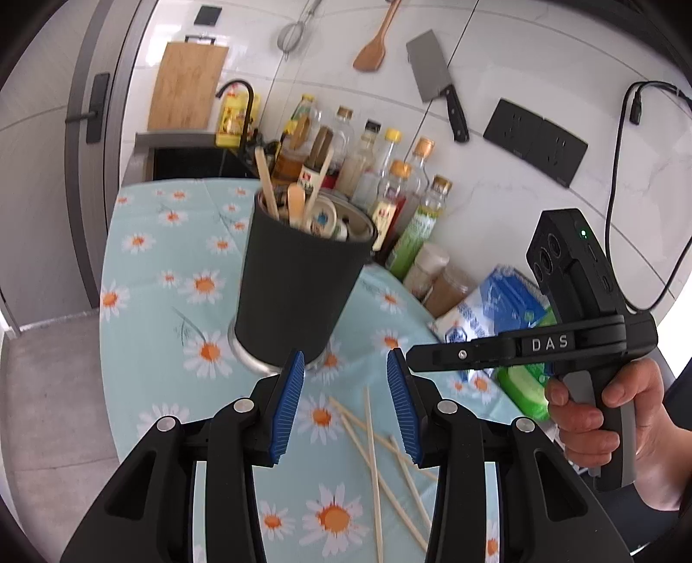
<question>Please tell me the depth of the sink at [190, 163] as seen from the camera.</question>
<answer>That's 0.813 metres.</answer>
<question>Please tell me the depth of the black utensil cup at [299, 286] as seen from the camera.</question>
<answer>That's 0.196 metres.</answer>
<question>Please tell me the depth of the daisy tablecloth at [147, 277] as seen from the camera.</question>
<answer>That's 0.284 metres.</answer>
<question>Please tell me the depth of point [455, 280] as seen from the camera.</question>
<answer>That's 0.402 metres.</answer>
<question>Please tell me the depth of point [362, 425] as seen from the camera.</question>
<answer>That's 0.248 metres.</answer>
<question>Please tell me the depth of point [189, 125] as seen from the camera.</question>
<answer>That's 0.752 metres.</answer>
